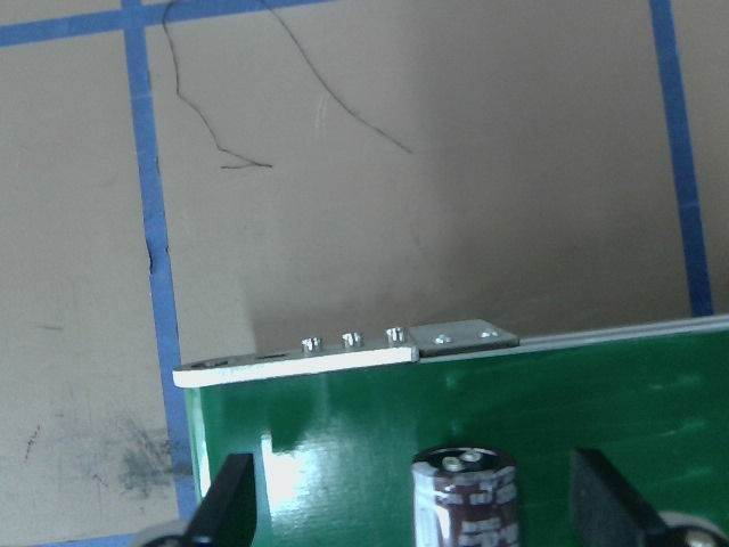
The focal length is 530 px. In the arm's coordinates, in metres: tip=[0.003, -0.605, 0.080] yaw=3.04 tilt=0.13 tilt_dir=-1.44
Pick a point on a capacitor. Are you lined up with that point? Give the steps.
Capacitor: pixel (466, 498)
Going straight down, the gripper lands at: (406, 451)
Error right in the image ≈ 0.018 m
Error up in the image ≈ -0.011 m
Image right, in the arm's axes = (cos(yaw), sin(yaw)) = (cos(3.04), sin(3.04)) = (-0.995, 0.101)
Image up, in the arm's axes = (-sin(yaw), cos(yaw)) = (-0.101, -0.995)
Move = error right * image right + error up * image up = 0.018 * (-0.995, 0.101) + (-0.011) * (-0.101, -0.995) = (-0.017, 0.013) m
Goal = tip + move = (0.003, -0.605) + (-0.017, 0.013) = (-0.014, -0.592) m
Length of the move = sqrt((-0.017)^2 + 0.013^2) = 0.021 m
Lined up (within 0.02 m)? 0.021 >= 0.02, so no
